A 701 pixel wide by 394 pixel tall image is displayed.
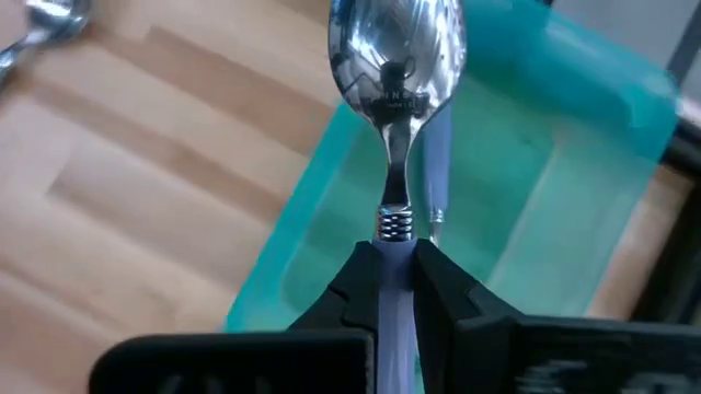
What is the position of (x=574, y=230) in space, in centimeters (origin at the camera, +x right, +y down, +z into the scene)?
(13.0, 1.9, 21.2)

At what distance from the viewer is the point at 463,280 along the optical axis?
0.255 ft

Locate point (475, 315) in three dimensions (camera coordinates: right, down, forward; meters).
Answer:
(0.021, 0.021, 0.063)

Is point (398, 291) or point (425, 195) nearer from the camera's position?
point (398, 291)

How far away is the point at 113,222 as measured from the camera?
7.92 inches

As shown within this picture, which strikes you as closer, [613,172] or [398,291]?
[398,291]

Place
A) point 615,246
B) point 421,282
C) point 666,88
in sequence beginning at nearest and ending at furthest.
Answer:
point 421,282 < point 666,88 < point 615,246

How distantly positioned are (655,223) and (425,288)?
0.718ft

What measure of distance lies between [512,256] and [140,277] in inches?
8.47

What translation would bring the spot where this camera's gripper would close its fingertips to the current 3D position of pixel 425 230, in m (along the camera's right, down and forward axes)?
(0.029, 0.000, 0.097)

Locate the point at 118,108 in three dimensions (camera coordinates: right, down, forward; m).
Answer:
(-0.137, -0.051, 0.203)

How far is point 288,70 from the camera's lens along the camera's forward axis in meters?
0.208

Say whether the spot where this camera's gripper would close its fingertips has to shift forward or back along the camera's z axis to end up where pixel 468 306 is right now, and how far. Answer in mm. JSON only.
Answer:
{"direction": "back", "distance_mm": 43}

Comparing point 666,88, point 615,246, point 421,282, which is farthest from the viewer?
point 615,246

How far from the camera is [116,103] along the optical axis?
0.203 meters

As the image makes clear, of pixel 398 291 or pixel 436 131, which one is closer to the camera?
pixel 398 291

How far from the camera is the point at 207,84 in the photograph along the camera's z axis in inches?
8.11

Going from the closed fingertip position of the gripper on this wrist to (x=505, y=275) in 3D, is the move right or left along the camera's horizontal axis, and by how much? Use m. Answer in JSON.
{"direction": "right", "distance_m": 0.077}

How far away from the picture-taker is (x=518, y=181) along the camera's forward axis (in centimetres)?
21.2

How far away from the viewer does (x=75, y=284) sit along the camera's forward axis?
7.84 inches

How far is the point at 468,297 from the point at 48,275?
23.5 centimetres

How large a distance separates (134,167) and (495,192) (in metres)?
0.211

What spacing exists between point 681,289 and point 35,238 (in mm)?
373

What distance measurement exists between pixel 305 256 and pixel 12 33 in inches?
8.23

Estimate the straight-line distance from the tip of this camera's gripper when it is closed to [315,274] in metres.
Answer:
0.105

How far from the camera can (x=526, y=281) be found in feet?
0.688

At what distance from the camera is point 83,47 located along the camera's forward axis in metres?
0.203
